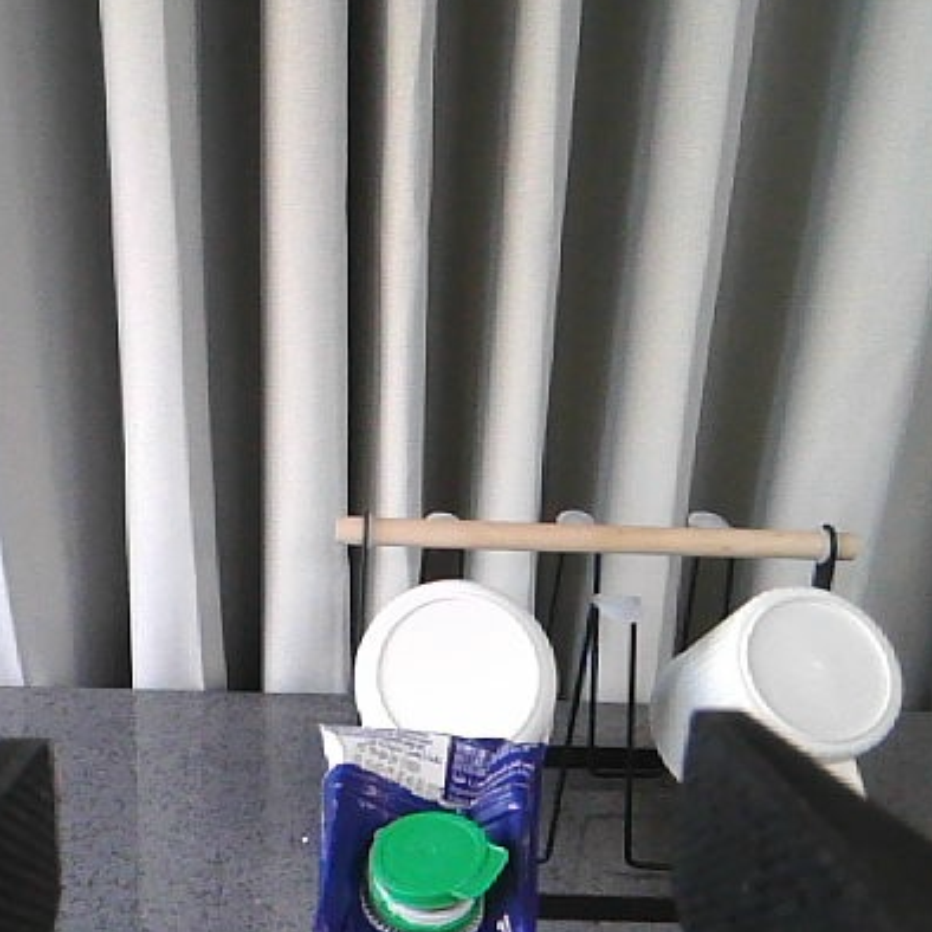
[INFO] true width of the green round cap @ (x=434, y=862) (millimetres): 31
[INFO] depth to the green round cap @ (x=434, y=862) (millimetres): 288
